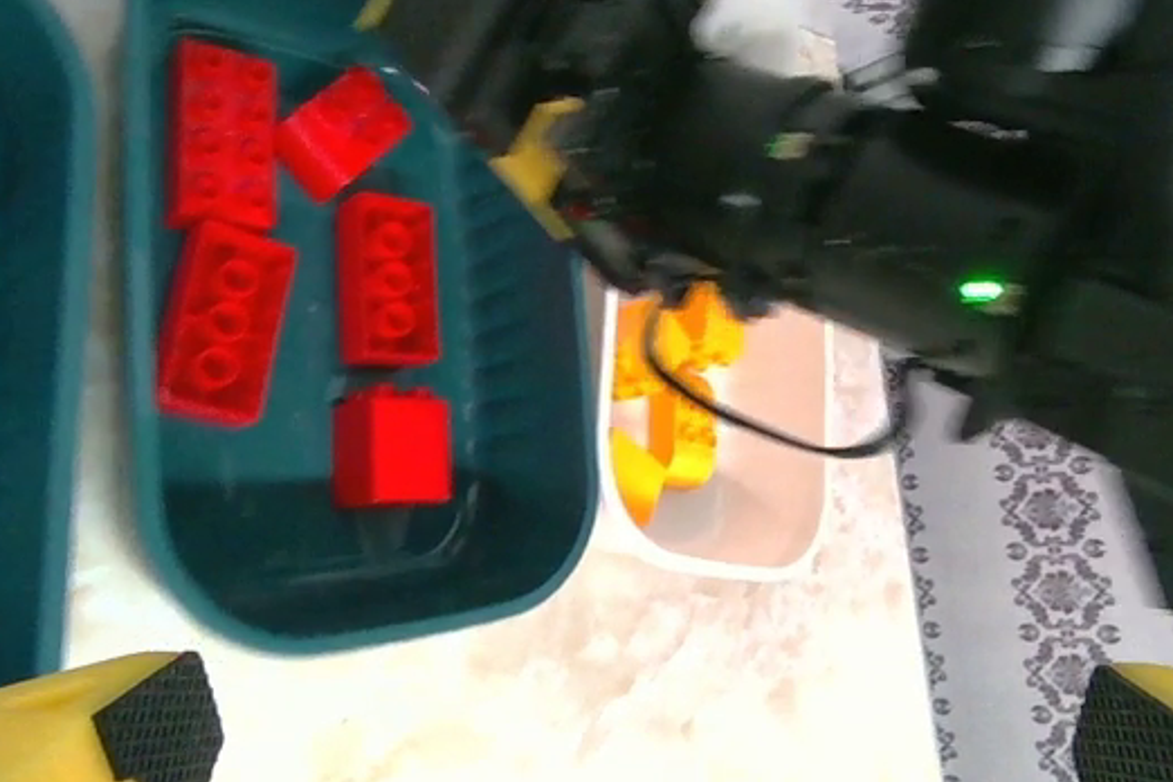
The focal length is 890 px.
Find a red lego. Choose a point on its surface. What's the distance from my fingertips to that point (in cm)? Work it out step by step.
Where the fingertips would meet: pixel (646, 703), depth ≈ 9.4 cm
Red lego: pixel (237, 273), depth ≈ 30.1 cm
Ahead = object depth - fingertip depth = 30.1 - 9.4 = 20.7 cm
Right of the fingertips ≈ -13.9 cm
Down from the fingertips ≈ -7.1 cm
Distance = √(ahead² + right² + down²) = √(20.7² + (-13.9)² + (-7.1)²) = 25.9 cm
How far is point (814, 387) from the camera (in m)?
0.471
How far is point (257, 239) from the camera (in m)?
0.303
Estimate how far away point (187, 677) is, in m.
0.089
